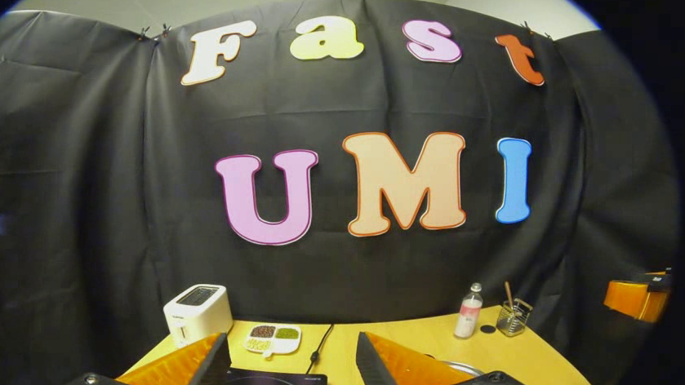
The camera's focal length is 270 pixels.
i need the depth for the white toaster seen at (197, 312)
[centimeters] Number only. 48.8
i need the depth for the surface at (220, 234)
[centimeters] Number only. 68.2
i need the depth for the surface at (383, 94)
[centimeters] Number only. 67.5
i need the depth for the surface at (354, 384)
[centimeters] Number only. 41.8
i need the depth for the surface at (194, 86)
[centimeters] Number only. 68.3
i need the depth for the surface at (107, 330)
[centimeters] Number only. 43.7
